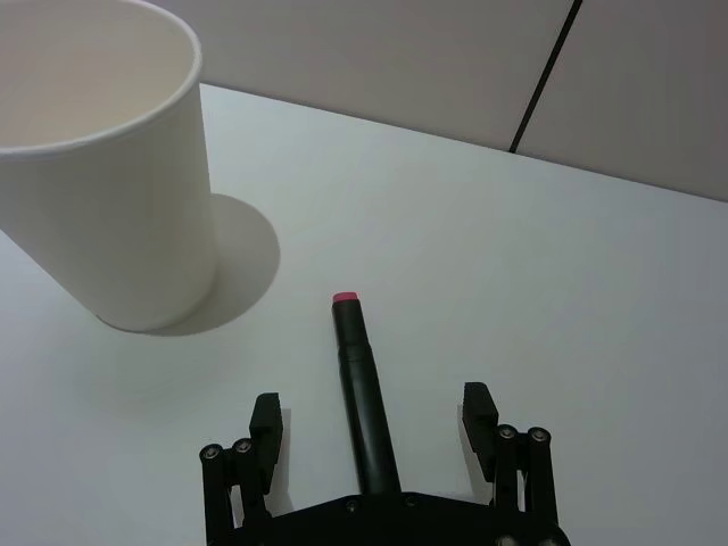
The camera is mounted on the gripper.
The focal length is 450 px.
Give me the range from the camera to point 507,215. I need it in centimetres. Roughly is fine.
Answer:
26cm
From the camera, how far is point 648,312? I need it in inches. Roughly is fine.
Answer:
9in
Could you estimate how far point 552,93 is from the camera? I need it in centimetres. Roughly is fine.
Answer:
26cm
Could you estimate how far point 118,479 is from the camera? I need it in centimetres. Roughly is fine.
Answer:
17cm
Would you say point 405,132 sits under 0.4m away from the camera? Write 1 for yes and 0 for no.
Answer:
1
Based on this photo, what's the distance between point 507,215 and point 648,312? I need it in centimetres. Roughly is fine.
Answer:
9cm
